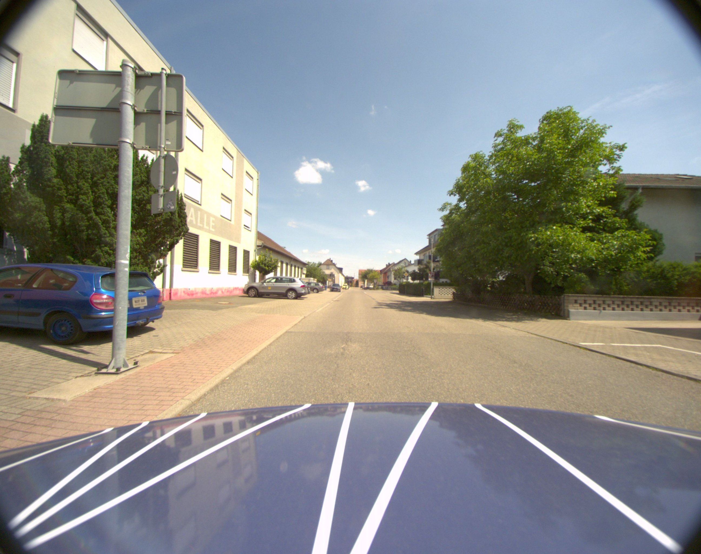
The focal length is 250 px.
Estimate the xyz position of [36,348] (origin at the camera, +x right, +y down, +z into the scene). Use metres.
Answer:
(-5.92, 1.29, 4.61)

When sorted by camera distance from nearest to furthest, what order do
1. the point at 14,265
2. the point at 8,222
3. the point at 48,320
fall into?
the point at 48,320, the point at 8,222, the point at 14,265

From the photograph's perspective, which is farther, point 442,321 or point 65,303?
point 442,321

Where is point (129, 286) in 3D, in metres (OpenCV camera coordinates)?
(-4.96, 0.16, 5.47)

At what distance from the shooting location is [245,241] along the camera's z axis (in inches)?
820

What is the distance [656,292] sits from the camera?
9945mm

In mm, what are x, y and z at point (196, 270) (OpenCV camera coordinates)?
(-9092, -514, 14373)

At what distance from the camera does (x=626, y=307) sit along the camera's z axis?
9.77 metres

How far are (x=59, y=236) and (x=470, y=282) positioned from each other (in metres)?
19.7

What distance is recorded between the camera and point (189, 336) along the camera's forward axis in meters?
6.15

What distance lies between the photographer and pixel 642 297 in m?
9.97

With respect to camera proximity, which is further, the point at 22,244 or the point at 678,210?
the point at 678,210

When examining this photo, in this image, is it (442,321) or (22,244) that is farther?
(442,321)

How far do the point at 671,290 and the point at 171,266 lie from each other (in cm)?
2205

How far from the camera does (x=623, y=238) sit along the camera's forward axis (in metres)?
11.2

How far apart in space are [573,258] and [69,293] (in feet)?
55.5

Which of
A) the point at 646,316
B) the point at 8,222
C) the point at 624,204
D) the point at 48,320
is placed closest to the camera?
the point at 48,320

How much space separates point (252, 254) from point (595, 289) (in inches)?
891

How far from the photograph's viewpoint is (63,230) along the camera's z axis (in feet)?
19.5

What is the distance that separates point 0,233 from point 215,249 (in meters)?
10.4

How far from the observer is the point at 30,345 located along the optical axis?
4699mm

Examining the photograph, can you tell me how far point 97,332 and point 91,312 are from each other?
38 cm

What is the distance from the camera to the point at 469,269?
45.5 ft
